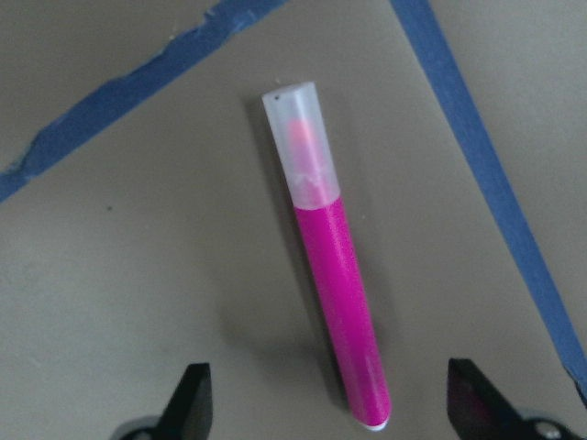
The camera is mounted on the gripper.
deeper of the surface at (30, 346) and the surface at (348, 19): The surface at (30, 346).
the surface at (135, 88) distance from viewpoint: 12.4 centimetres.
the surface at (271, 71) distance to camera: 12.6 centimetres.
